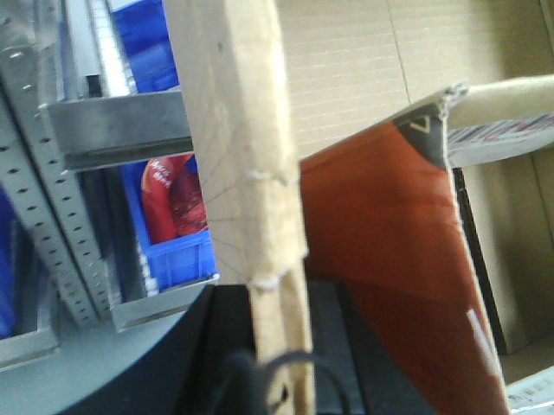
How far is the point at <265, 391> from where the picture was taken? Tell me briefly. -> The camera is 7.2 cm from the point at <265, 391>.
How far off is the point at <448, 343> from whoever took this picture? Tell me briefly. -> Somewhere near 12.7 cm.
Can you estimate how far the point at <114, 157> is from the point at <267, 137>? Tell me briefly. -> Somewhere around 46.8 cm.
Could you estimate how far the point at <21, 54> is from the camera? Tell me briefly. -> Around 47.5 cm.
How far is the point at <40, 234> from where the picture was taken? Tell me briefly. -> 76.4 cm.
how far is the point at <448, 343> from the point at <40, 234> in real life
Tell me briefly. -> Best guess: 78.4 cm.
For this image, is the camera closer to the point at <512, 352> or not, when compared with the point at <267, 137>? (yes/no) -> no
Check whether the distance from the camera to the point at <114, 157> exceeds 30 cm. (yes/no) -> yes
